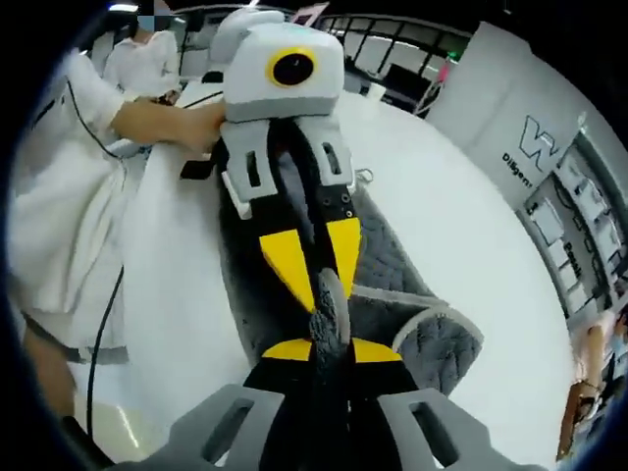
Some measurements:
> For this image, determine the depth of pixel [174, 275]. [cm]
Approximately 12.8 cm.
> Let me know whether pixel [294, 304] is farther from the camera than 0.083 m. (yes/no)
yes
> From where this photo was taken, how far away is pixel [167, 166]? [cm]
That's 18.5 cm.
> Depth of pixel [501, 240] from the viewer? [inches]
Looks like 15.1 in.
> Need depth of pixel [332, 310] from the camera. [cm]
10.5 cm or so.
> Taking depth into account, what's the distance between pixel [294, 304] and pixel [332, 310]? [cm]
4.6 cm or so.
